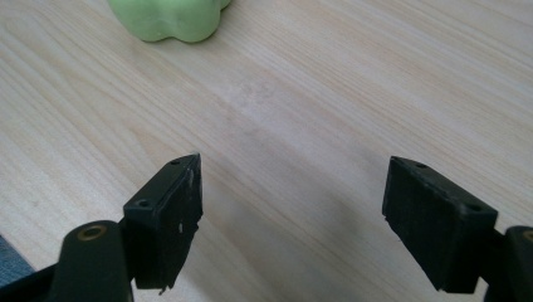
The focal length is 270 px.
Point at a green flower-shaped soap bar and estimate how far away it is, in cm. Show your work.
Pixel: (156, 20)
Edges: (120, 21), (219, 21)
Apparent size = 219 - 120 = 99 px
Real size ~ 4.7 cm
Depth = focal length * real size / apparent size = 270 * 4.7 / 99 = 12.8 cm
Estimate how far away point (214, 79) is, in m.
0.142
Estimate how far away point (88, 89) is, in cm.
13.8
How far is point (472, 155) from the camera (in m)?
0.131
